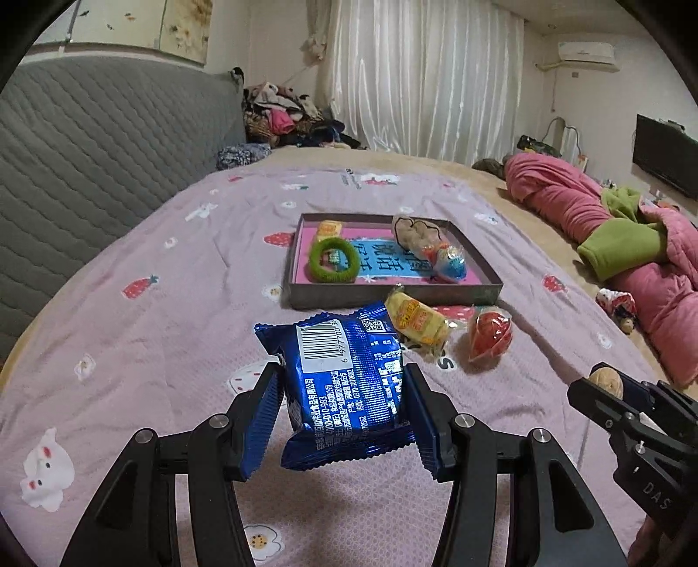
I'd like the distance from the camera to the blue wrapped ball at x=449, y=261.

363 millimetres

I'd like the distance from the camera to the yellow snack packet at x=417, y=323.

284 millimetres

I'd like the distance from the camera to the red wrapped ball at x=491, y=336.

239 millimetres

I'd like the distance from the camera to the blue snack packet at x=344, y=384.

103 millimetres

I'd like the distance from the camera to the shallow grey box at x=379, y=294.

335 millimetres

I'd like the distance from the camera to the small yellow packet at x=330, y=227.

454 millimetres

